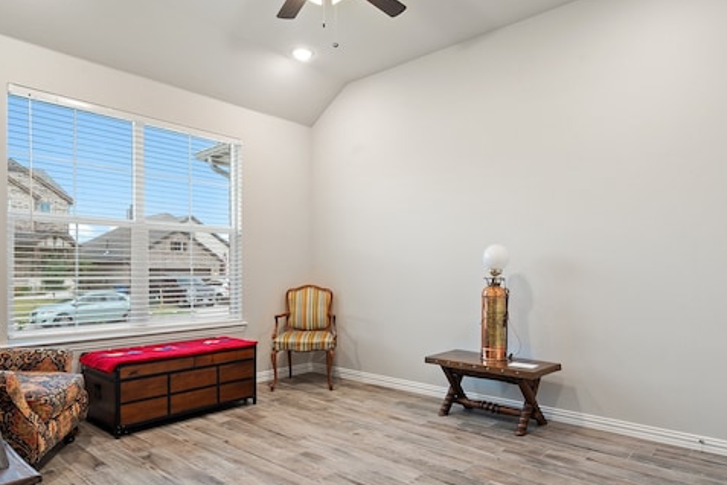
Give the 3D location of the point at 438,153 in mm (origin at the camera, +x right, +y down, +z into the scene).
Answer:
(686, -803, 4380)

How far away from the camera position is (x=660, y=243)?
3.07 m

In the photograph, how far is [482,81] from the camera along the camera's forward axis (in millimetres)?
4088

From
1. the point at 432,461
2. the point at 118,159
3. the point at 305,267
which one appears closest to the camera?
the point at 432,461

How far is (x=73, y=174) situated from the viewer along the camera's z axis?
154 inches

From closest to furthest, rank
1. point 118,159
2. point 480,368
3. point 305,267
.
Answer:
point 480,368 → point 118,159 → point 305,267

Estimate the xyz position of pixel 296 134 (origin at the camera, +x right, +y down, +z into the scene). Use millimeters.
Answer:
(-723, -1169, 5422)

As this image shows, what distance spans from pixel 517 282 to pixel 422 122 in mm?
1757

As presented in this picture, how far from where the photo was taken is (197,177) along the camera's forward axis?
468 centimetres

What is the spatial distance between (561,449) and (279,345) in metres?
2.69

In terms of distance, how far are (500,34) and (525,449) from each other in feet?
10.5

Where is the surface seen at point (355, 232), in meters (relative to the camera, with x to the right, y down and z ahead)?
(-0.07, -0.10, 5.04)

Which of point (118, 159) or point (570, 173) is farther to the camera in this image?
point (118, 159)

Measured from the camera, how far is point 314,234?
5.47 m

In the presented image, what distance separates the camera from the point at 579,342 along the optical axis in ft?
11.1

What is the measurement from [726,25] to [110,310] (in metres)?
4.85

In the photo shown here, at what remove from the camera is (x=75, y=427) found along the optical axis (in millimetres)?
3348

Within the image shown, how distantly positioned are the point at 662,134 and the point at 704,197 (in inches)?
19.6

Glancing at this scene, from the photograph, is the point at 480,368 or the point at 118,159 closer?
the point at 480,368

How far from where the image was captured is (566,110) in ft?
11.7

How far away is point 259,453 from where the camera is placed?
9.95ft

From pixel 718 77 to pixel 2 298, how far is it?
494 cm

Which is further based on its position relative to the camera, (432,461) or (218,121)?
(218,121)
